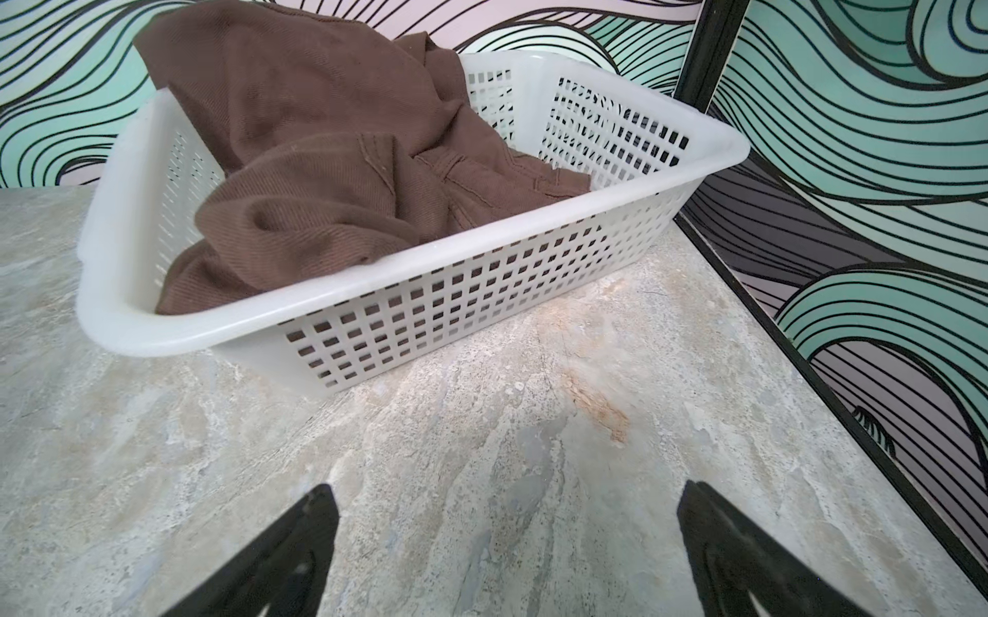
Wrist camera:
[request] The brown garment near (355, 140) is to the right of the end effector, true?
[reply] No.
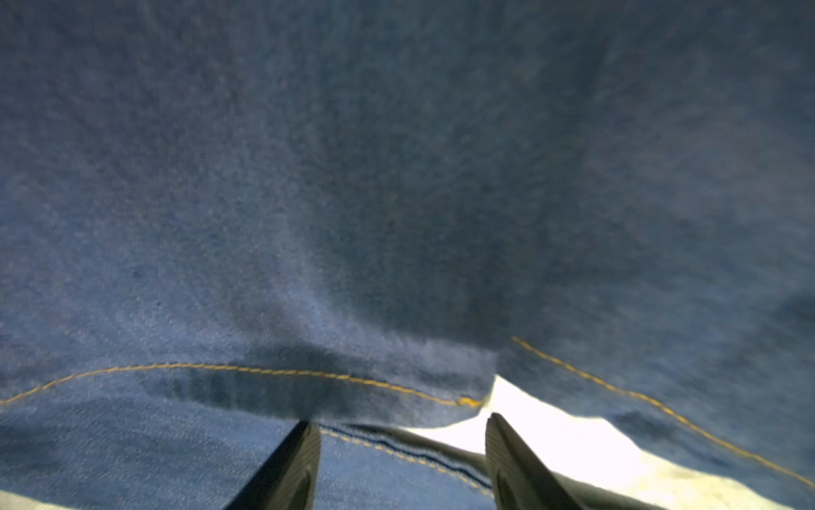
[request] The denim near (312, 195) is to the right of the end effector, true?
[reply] No.
